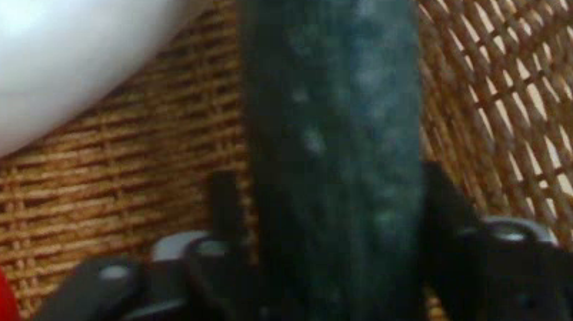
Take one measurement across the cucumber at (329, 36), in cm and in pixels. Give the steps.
Physical span: about 3.1 cm
Edges: (242, 38), (418, 35)
Span in the image = sqrt((418 - 242)^2 + (38 - 35)^2) = 176 px
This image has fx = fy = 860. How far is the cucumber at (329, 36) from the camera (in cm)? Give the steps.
Depth = focal length * physical span / span in the image = 860 * 3.1 / 176 = 15.1 cm
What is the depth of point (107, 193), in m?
0.241
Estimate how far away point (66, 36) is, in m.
0.202
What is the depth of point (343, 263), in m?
0.151
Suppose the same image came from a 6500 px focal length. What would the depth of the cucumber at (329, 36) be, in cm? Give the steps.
Depth = focal length * physical span / span in the image = 6500 * 3.1 / 176 = 114.5 cm
